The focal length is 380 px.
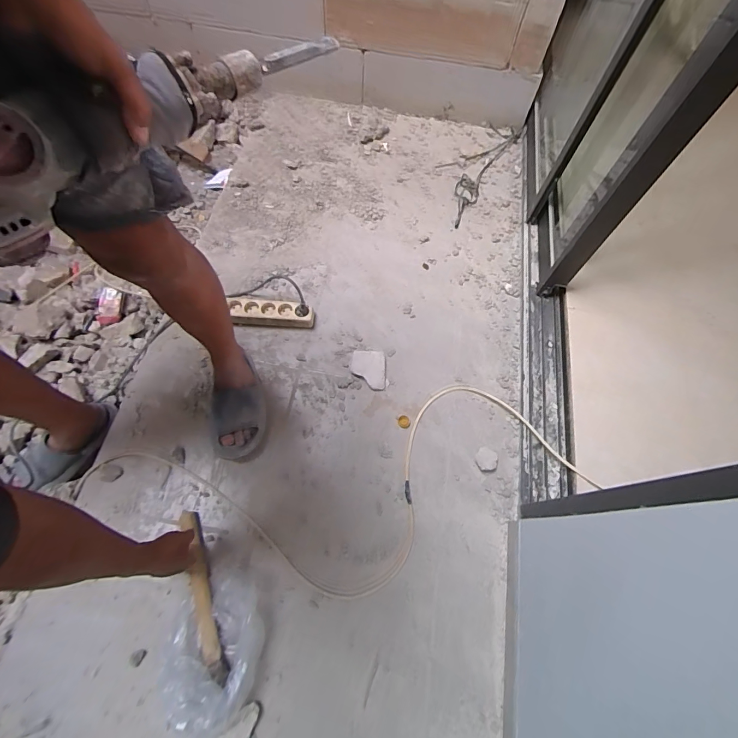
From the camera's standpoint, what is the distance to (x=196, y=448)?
88.0 cm

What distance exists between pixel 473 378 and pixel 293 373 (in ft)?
1.53

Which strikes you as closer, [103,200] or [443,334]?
[103,200]

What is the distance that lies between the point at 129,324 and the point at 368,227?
0.76 meters

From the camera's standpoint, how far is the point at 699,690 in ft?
2.95

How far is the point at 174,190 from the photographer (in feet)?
1.68

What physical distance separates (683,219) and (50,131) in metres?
1.48

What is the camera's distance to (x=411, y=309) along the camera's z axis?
1.06 metres

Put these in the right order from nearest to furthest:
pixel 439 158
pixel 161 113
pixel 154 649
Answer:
pixel 161 113
pixel 154 649
pixel 439 158

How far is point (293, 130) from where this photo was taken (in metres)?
1.36

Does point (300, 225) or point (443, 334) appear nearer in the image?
point (443, 334)

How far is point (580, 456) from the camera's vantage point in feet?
2.85

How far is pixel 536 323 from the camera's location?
104.2 cm

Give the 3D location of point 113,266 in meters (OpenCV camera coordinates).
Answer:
(-0.344, -0.138, 0.508)

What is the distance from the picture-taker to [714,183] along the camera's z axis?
3.800 ft

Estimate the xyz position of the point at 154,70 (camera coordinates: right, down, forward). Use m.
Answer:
(-0.214, -0.298, 0.376)

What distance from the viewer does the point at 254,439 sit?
2.835ft

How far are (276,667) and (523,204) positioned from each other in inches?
55.91

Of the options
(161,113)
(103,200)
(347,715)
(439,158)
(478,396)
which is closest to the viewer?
(161,113)

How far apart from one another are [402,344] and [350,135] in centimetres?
84.8

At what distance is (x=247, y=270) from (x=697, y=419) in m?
1.25

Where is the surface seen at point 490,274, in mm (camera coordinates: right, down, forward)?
(361, -282, 1121)

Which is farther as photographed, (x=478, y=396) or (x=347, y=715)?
(x=478, y=396)
